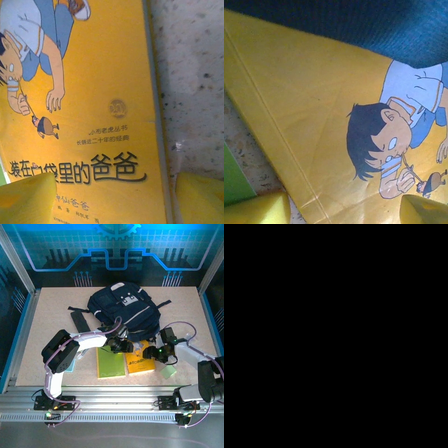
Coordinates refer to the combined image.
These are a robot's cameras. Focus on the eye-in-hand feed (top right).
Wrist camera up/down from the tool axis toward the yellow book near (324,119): Up
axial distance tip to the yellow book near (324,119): 0.9 cm
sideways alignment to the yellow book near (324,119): Left 0.8 cm
